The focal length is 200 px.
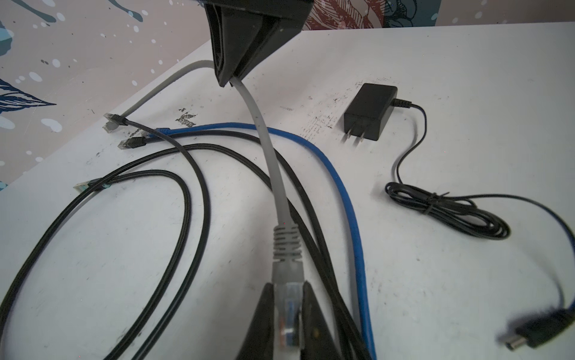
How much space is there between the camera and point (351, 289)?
5.10 inches

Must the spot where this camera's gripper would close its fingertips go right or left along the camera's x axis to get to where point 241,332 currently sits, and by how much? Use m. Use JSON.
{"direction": "left", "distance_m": 0.028}

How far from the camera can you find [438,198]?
13.1 centimetres

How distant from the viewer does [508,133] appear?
168mm

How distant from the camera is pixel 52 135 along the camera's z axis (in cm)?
38.0

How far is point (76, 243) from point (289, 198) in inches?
9.16

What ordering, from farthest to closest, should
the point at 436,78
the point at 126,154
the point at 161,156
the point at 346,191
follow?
the point at 126,154
the point at 161,156
the point at 436,78
the point at 346,191

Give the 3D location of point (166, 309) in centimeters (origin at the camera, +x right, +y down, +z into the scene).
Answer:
(-9.0, 9.3, 15.0)

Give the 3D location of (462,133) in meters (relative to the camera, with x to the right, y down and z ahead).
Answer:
(0.156, -0.035, 0.179)

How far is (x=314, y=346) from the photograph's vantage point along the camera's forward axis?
6.1 centimetres

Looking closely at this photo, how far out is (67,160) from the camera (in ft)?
1.07

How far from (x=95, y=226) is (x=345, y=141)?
283mm

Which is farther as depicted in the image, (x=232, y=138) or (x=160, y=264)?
(x=232, y=138)

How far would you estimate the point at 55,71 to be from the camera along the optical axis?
367 millimetres

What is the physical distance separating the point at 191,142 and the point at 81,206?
149mm

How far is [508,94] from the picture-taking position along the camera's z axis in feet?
0.63

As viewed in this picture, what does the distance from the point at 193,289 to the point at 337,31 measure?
0.42 m

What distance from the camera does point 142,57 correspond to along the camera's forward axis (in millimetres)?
461

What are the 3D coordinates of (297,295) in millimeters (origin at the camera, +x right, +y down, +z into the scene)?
(4, 44, 80)

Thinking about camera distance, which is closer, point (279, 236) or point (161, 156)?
point (279, 236)

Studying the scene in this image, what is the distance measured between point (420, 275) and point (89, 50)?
0.61 m

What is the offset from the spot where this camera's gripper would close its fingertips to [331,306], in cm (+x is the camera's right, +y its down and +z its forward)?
(2.9, 2.6, 3.2)

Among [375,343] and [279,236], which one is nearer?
[279,236]

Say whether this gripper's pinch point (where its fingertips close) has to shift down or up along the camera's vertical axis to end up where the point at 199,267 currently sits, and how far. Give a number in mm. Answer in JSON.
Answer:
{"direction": "down", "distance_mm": 19}

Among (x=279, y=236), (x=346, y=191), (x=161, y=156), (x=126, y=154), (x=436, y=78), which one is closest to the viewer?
(x=279, y=236)

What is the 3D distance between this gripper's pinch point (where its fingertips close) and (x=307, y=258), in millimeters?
56

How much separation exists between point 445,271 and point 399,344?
4.9 cm
